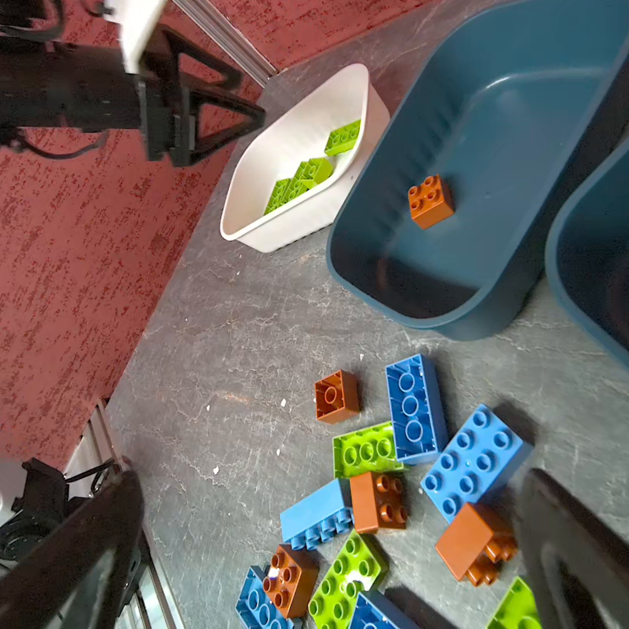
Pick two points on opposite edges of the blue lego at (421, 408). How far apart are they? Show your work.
Real size ≈ 3.7 cm
Edges: (391, 412), (442, 406)
Size in the image = √((442 - 391)² + (412 - 406)²) = 51 px
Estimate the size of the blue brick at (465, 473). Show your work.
Real size ≈ 6.1 cm
Edges: (437, 506), (507, 427)
Size in the image = √((507 - 437)² + (506 - 427)²) = 106 px
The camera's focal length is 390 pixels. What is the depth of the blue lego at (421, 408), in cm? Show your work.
Depth = focal length · real size / size in the image = 390 · 3.7 / 51 = 28.3 cm
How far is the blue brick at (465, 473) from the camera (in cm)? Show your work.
Depth = focal length · real size / size in the image = 390 · 6.1 / 106 = 22.4 cm
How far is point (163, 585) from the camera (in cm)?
41.0
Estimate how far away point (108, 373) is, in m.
0.77
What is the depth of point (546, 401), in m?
0.23
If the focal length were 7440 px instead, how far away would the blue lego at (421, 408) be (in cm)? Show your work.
Depth = focal length · real size / size in the image = 7440 · 3.7 / 51 = 539.8 cm
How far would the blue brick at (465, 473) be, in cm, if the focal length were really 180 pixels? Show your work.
Depth = focal length · real size / size in the image = 180 · 6.1 / 106 = 10.4 cm
